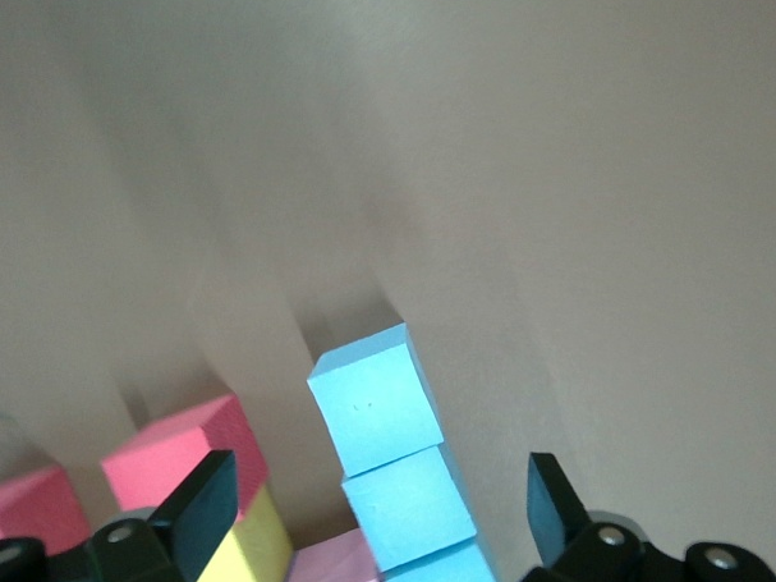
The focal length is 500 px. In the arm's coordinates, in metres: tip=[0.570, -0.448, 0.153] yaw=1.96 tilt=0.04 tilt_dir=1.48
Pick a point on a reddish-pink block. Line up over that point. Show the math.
Reddish-pink block: at (41, 508)
Going straight down, the gripper lands at: (387, 388)
Offset right in the image ≈ -0.220 m
Offset up in the image ≈ -0.084 m
Image right, in the arm's axes = (cos(yaw), sin(yaw)) = (cos(1.96), sin(1.96)) = (-0.379, 0.925)
Image up, in the arm's axes = (-sin(yaw), cos(yaw)) = (-0.925, -0.379)
Move = offset right * image right + offset up * image up = -0.220 * (-0.379, 0.925) + (-0.084) * (-0.925, -0.379) = (0.161, -0.172) m
Goal = tip + move = (0.570, -0.448) + (0.161, -0.172) = (0.731, -0.620) m
Length of the move = sqrt(0.161^2 + (-0.172)^2) = 0.236 m
Lined up already (within 0.02 m)? 0.236 >= 0.02, so no
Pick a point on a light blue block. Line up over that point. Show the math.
Light blue block: at (407, 502)
Going straight down, the gripper lands at: (387, 388)
Offset right in the image ≈ 0.009 m
Offset up in the image ≈ -0.062 m
Image right, in the arm's axes = (cos(yaw), sin(yaw)) = (cos(1.96), sin(1.96)) = (-0.379, 0.925)
Image up, in the arm's axes = (-sin(yaw), cos(yaw)) = (-0.925, -0.379)
Move = offset right * image right + offset up * image up = 0.009 * (-0.379, 0.925) + (-0.062) * (-0.925, -0.379) = (0.054, 0.032) m
Goal = tip + move = (0.570, -0.448) + (0.054, 0.032) = (0.624, -0.416) m
Length of the move = sqrt(0.054^2 + 0.032^2) = 0.063 m
Lined up already (within 0.02 m)? 0.063 >= 0.02, so no
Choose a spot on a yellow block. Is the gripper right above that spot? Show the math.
Yellow block: at (248, 563)
Going straight down, the gripper lands at: (387, 388)
Offset right in the image ≈ -0.082 m
Offset up in the image ≈ -0.103 m
Image right, in the arm's axes = (cos(yaw), sin(yaw)) = (cos(1.96), sin(1.96)) = (-0.379, 0.925)
Image up, in the arm's axes = (-sin(yaw), cos(yaw)) = (-0.925, -0.379)
Move = offset right * image right + offset up * image up = -0.082 * (-0.379, 0.925) + (-0.103) * (-0.925, -0.379) = (0.126, -0.037) m
Goal = tip + move = (0.570, -0.448) + (0.126, -0.037) = (0.696, -0.485) m
Length of the move = sqrt(0.126^2 + (-0.037)^2) = 0.131 m
Lined up (within 0.02 m)? 0.131 >= 0.02, so no
